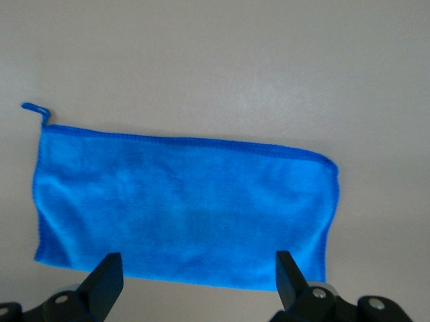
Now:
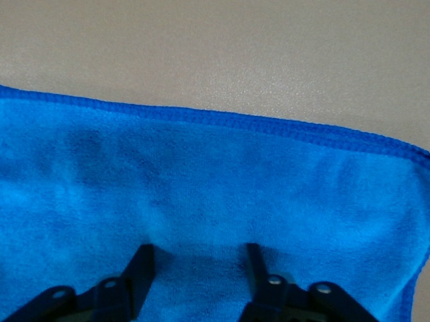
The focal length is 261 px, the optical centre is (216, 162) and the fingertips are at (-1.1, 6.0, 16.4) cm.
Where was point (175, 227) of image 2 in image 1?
[187, 205]
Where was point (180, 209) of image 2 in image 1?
[189, 195]
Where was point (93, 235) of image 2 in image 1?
[139, 211]
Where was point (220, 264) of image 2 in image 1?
[213, 226]
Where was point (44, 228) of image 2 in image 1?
[112, 208]
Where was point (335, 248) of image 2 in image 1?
[280, 215]
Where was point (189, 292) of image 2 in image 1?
[196, 243]
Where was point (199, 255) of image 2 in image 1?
[201, 221]
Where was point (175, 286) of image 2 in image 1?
[188, 240]
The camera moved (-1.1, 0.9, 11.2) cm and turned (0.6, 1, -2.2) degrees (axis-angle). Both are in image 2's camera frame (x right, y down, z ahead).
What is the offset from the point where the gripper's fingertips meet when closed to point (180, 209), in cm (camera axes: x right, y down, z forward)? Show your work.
Match in image 1: (189, 195)
Lens distortion: small, but the shift is too small to rely on once the turn is undone
Depth by eye ≈ 14.6 cm
Right of the camera = (x - centre x) * depth / focal length = (180 - 216) * 14.6 / 261 = -2.0 cm
Down from the camera = (y - centre y) * depth / focal length = (209 - 162) * 14.6 / 261 = 2.6 cm
From the fingertips = (right, down, depth) - fingertips = (-2.0, 2.6, 14.6) - (-1.1, 6.0, 16.4) = (-0.9, -3.4, -1.8) cm
Is that point where the fingertips would close? no
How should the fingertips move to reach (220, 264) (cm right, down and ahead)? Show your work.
Match in image 1: (213, 226)
Lens distortion: small
Corrected for the turn = (213, 226) rotated by (-0.6, -1, 2.2) degrees = (206, 229)
Shift in y = 229 - 264 = -35 px
Pixels from centre = 229 - 162 = 67 px
Depth = (focal length * move down - pixels from centre * move ahead) / shift = (261 * 0.9 - 67 * 11.2) / (-35) = (234.9 - 750.4) / (-35) = -515.5 / (-35) = 14.7 cm
Right of the camera = (x - centre x) * depth / focal length = (220 - 216) * 14.7 / 261 = 0.2 cm
Down from the camera = (y - centre y) * depth / focal length = (264 - 162) * 14.7 / 261 = 5.7 cm
From the fingertips = (right, down, depth) - fingertips = (0.2, 5.7, 14.7) - (-1.1, 6.0, 16.4) = (1.3, -0.3, -1.7) cm
Is that point where the fingertips would close? yes
